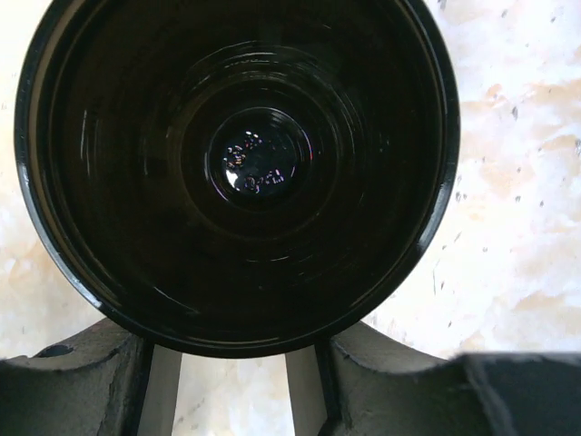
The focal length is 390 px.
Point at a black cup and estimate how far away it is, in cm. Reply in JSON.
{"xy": [237, 126], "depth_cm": 13.7}
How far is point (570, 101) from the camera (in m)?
0.164
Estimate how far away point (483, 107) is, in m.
0.168
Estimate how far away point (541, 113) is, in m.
0.166
